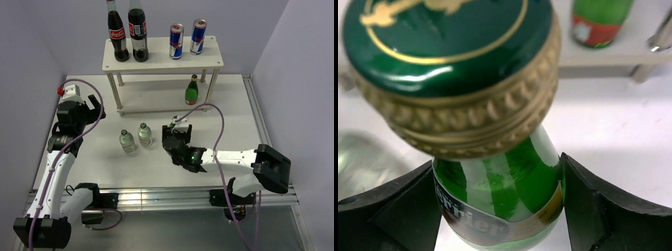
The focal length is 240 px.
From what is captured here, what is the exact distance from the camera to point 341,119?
13.97 inches

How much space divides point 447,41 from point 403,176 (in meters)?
0.070

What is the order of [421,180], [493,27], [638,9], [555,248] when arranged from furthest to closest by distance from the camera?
[638,9] > [555,248] > [421,180] > [493,27]

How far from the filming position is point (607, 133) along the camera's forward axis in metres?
0.315

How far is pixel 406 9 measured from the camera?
0.216 ft

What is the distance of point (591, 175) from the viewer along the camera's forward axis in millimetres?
105

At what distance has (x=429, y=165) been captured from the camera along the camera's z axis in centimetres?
12.4

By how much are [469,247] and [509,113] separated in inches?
9.54

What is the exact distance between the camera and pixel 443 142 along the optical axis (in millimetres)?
67

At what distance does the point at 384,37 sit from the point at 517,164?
2.54 inches

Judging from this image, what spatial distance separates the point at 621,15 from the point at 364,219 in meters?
0.303

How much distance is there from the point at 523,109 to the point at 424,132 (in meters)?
0.028

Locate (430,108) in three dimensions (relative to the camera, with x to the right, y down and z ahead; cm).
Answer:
(-1.9, -0.4, 6.1)

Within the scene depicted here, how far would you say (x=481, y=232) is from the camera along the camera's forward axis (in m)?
0.114

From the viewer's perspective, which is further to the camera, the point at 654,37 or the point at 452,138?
the point at 654,37

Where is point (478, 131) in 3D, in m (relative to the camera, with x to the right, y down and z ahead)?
(-0.007, 0.002, 0.066)

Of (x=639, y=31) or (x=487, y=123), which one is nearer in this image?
(x=487, y=123)

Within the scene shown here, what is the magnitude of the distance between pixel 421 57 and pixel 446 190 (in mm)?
65

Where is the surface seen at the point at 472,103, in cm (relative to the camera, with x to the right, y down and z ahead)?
(-0.8, -0.6, 6.1)

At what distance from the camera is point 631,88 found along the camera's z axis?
13.63 inches

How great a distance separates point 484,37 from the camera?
6.2 centimetres

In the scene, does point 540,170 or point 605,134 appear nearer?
point 540,170

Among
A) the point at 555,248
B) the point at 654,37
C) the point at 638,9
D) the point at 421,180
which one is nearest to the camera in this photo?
the point at 421,180
